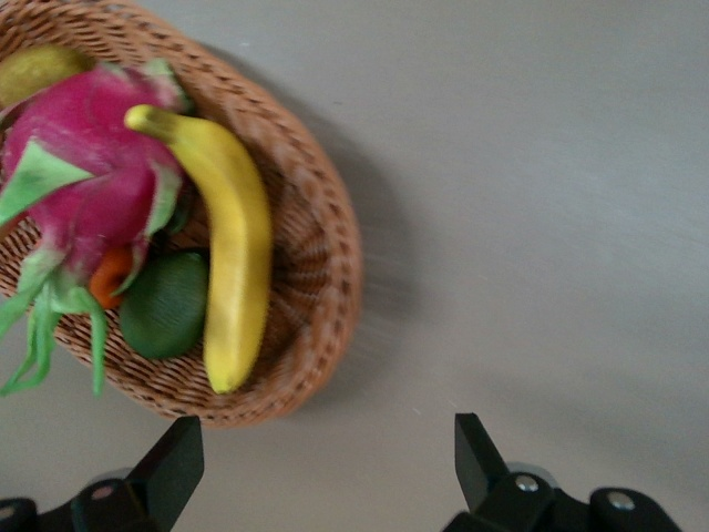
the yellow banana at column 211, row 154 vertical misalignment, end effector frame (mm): up 118
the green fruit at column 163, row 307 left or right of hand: left
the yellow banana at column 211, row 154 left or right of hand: left
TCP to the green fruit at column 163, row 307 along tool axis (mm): 134
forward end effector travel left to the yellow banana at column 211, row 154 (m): 0.118
